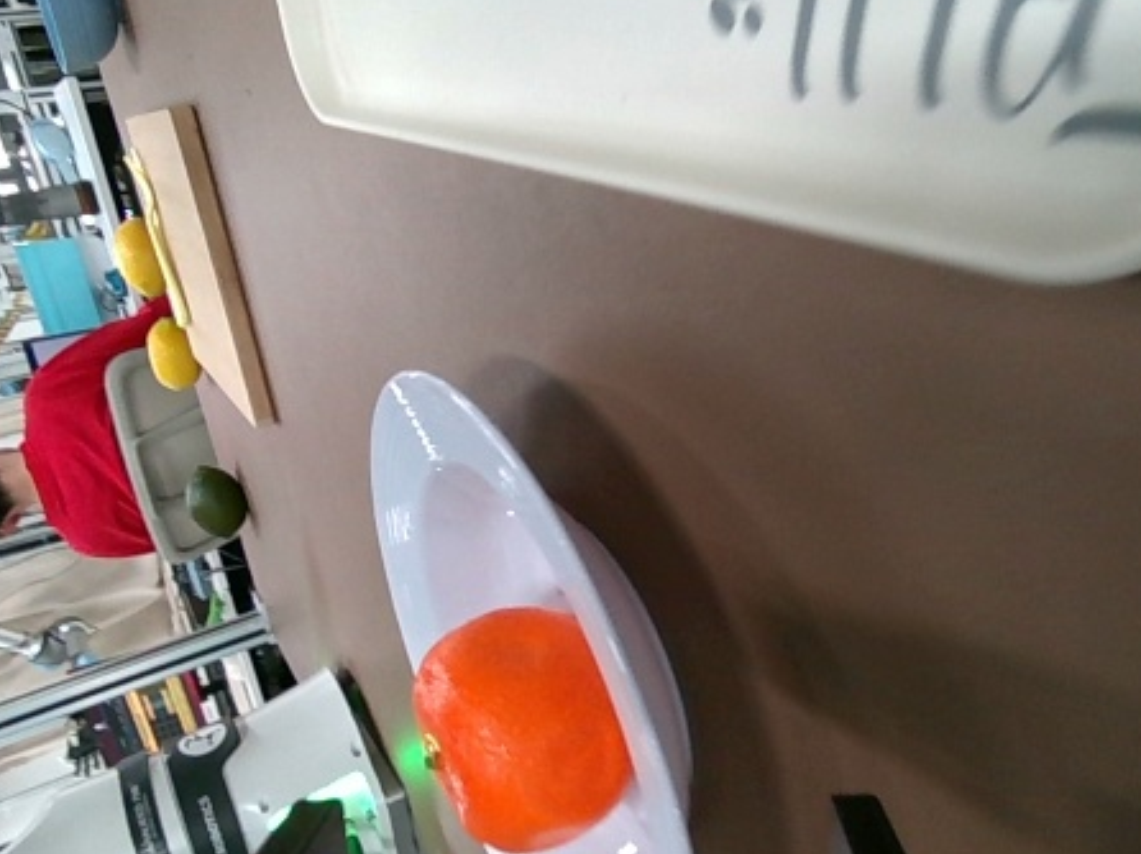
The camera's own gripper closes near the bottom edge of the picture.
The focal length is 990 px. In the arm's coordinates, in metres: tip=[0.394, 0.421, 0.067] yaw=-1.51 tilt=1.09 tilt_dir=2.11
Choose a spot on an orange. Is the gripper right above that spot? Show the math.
Orange: at (512, 709)
Going straight down, the gripper lands at: (892, 675)
Gap right in the image ≈ -0.084 m
Gap up in the image ≈ -0.054 m
Image right, in the arm's axes = (cos(yaw), sin(yaw)) = (cos(-1.51), sin(-1.51)) = (0.061, -0.998)
Image up, in the arm's axes = (-sin(yaw), cos(yaw)) = (0.998, 0.061)
Move = gap right * image right + gap up * image up = -0.084 * (0.061, -0.998) + (-0.054) * (0.998, 0.061) = (-0.059, 0.081) m
New position = tip + move = (0.394, 0.421) + (-0.059, 0.081) = (0.335, 0.502) m
Distance to move = sqrt((-0.059)^2 + 0.081^2) = 0.100 m
Lined up (within 0.02 m)? 0.100 >= 0.02, so no
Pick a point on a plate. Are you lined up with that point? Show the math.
Plate: at (474, 538)
Going straight down, the gripper lands at: (892, 675)
Gap right in the image ≈ -0.176 m
Gap up in the image ≈ -0.063 m, after correcting for the viewing angle (in raw pixels, the point is above the landing spot)
Image right, in the arm's axes = (cos(yaw), sin(yaw)) = (cos(-1.51), sin(-1.51)) = (0.061, -0.998)
Image up, in the arm's axes = (-sin(yaw), cos(yaw)) = (0.998, 0.061)
Move = gap right * image right + gap up * image up = -0.176 * (0.061, -0.998) + (-0.063) * (0.998, 0.061) = (-0.074, 0.172) m
New position = tip + move = (0.394, 0.421) + (-0.074, 0.172) = (0.320, 0.593) m
Distance to move = sqrt((-0.074)^2 + 0.172^2) = 0.187 m
Lined up (within 0.02 m)? 0.187 >= 0.02, so no
